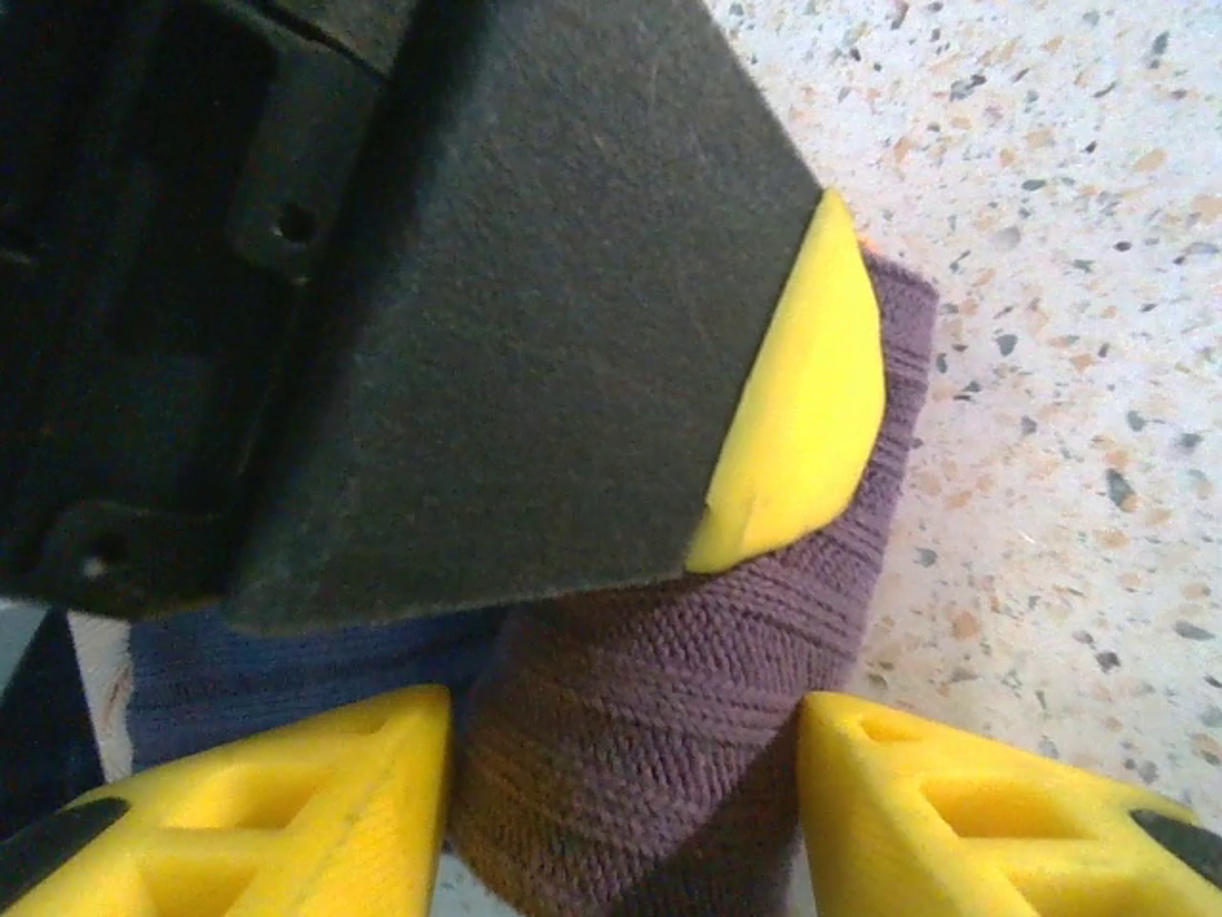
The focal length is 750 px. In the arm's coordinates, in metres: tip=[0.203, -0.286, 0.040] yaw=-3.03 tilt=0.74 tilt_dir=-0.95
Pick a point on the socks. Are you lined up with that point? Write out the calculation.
Socks: at (764, 574)
Where the gripper would land, going straight down: (620, 730)
Offset right in the image ≈ 0.019 m
Offset up in the image ≈ 0.020 m
Image right, in the arm's axes = (cos(yaw), sin(yaw)) = (cos(-3.03), sin(-3.03)) = (-0.994, -0.111)
Image up, in the arm's axes = (-sin(yaw), cos(yaw)) = (0.111, -0.994)
Move = offset right · image right + offset up · image up = 0.019 · (-0.994, -0.111) + 0.020 · (0.111, -0.994) = (-0.017, -0.022) m
New position = tip + move = (0.203, -0.286) + (-0.017, -0.022) = (0.186, -0.308) m
Distance to move = √((-0.017)² + (-0.022)²) = 0.028 m
Lined up (within 0.02 m)? 0.028 ≥ 0.02, so no
